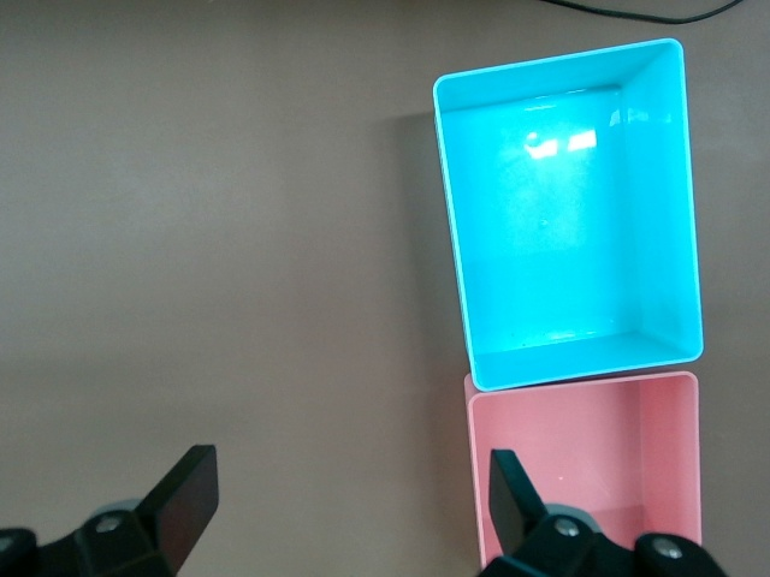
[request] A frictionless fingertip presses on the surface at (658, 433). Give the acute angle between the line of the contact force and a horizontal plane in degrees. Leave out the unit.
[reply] 4
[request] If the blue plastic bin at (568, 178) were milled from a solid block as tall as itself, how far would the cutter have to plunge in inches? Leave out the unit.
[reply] 3.8
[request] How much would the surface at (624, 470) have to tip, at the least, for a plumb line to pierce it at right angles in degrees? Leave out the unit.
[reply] 0
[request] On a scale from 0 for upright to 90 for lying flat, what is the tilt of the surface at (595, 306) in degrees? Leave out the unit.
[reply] 89
